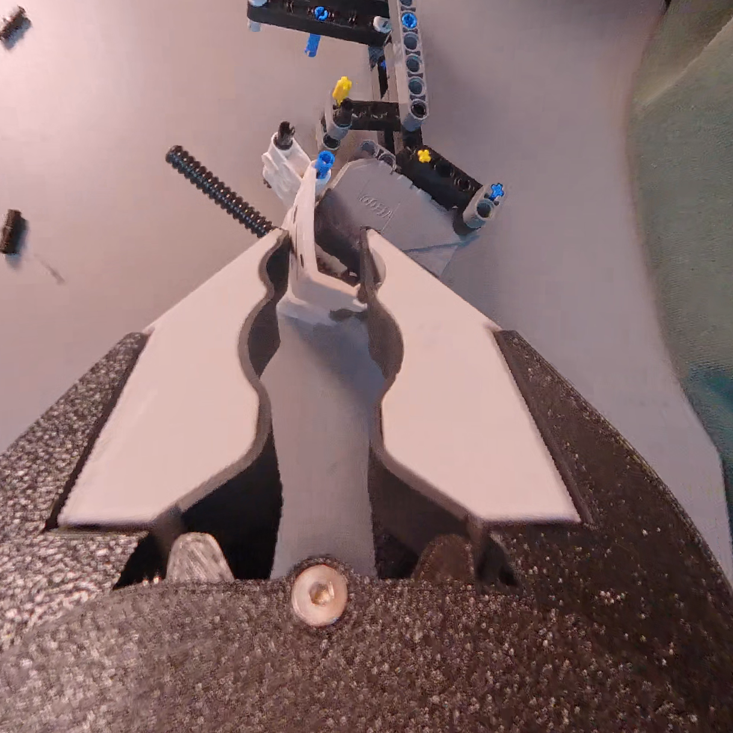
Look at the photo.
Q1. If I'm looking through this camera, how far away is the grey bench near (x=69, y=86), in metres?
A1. 0.174 metres

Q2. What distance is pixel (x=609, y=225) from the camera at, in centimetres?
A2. 22.1 centimetres

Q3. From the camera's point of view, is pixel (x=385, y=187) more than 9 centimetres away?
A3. Yep

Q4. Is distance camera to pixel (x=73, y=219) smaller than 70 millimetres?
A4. Nope

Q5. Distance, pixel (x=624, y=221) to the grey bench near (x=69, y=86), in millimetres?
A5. 250 millimetres

